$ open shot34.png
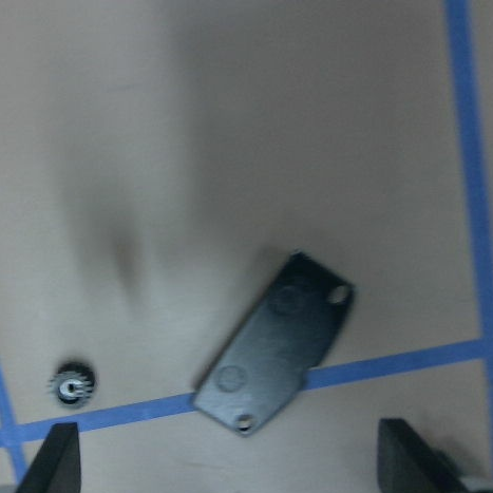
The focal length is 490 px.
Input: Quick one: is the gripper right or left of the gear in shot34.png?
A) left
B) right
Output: B) right
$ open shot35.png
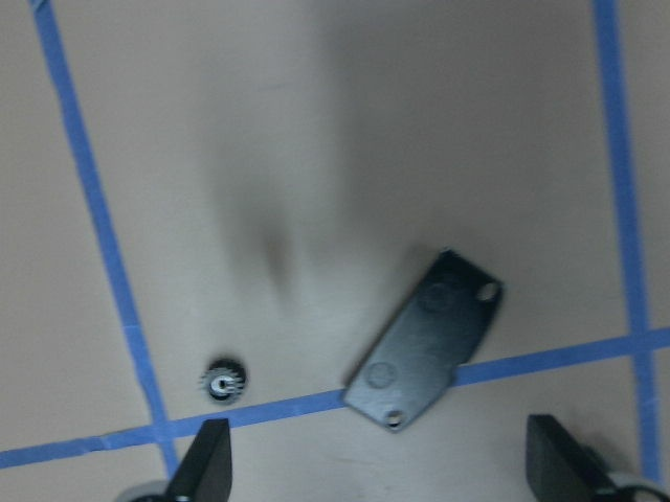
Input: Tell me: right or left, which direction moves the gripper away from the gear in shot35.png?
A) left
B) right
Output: B) right
